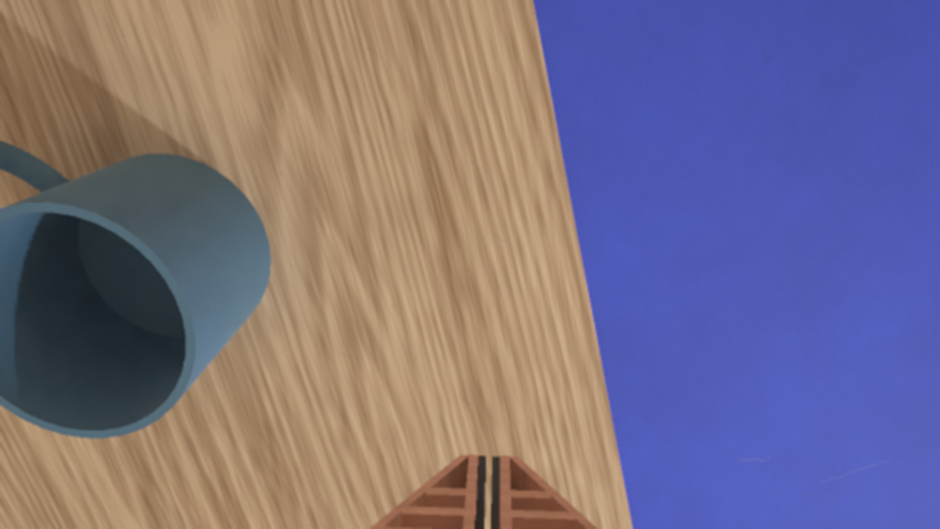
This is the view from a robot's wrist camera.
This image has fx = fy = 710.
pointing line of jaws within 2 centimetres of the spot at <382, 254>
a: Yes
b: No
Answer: b
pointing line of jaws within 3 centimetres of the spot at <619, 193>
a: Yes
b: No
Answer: b
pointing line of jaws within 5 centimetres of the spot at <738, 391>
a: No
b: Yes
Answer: a
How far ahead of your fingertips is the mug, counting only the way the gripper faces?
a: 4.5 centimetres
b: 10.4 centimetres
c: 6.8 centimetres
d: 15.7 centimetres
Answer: d
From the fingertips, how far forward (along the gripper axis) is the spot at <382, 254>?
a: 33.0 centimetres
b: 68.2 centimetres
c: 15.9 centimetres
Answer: c
